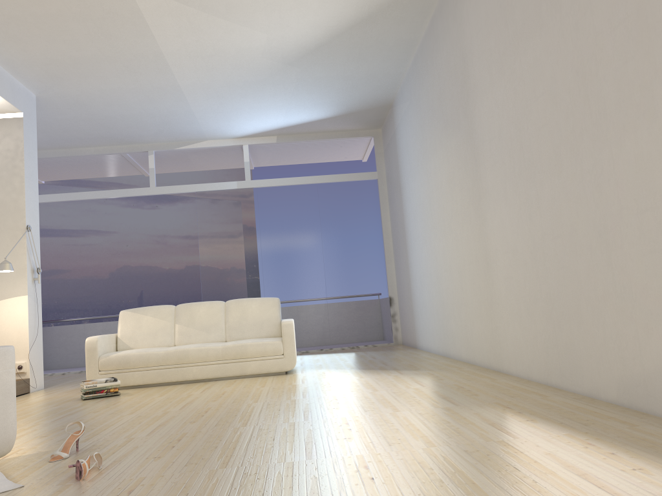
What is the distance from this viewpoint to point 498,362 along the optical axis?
4766 mm

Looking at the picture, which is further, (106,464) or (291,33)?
(291,33)

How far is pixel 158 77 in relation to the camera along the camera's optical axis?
688 cm

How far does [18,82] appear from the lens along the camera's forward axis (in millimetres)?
6668

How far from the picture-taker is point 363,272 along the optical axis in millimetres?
9352

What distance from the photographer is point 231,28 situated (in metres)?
5.88

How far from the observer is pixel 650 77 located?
2.52 metres

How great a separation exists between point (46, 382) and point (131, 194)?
125 inches

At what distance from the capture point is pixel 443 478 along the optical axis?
6.56 feet

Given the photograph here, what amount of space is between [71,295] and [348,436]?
463 inches

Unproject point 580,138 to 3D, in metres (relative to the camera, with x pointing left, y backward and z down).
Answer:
(-1.37, -3.16, -0.60)

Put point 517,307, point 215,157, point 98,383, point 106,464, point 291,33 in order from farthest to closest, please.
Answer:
point 215,157
point 291,33
point 98,383
point 517,307
point 106,464

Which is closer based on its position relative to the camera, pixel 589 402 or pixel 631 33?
pixel 631 33

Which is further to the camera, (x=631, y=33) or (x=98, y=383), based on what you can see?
(x=98, y=383)

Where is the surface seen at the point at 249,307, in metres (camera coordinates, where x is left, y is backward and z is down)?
(0.95, -6.68, 0.69)

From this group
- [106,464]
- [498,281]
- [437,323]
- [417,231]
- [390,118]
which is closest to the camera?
[106,464]

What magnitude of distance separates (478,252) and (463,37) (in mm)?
1881

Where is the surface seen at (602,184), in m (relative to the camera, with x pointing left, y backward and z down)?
(-1.41, -2.97, -0.33)

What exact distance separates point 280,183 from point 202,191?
129 cm

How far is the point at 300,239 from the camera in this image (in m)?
9.36

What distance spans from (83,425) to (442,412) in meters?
1.93

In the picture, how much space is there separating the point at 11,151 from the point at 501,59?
5558 mm

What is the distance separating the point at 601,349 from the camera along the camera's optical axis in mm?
3109
